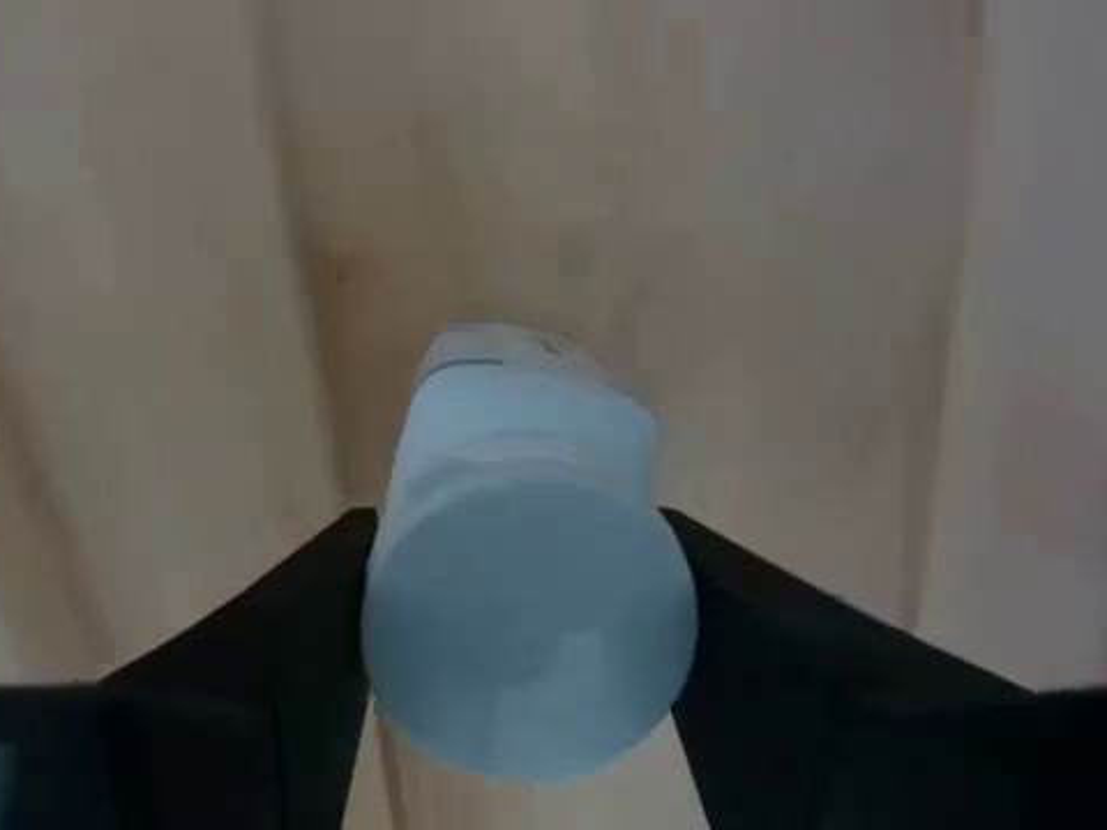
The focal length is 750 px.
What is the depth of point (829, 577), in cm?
18.6
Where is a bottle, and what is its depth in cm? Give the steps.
Pixel: (531, 607)
Opposite edges: (381, 521), (695, 597)
Apparent size = sqrt((695 - 381)^2 + (597 - 521)^2) = 323 px
Physical size ≈ 3.6 cm
Distance = focal length * physical size / apparent size = 750 * 3.6 / 323 = 8.4 cm
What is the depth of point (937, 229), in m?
0.16
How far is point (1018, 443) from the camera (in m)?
0.17
